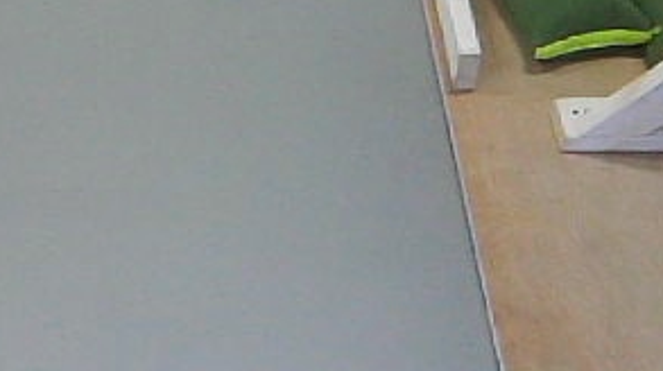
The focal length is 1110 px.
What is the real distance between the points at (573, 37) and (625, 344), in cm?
51.9
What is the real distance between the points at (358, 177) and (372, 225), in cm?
9.1
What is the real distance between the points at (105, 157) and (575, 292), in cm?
69.2
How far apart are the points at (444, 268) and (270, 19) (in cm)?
55.4
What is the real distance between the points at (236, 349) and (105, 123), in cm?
44.0
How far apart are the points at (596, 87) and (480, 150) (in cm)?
24.5
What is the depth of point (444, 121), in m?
1.69
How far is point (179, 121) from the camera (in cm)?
171.8
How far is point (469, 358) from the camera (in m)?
1.45
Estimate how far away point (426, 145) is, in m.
1.67
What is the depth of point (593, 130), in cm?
161.7
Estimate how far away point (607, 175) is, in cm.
162.4
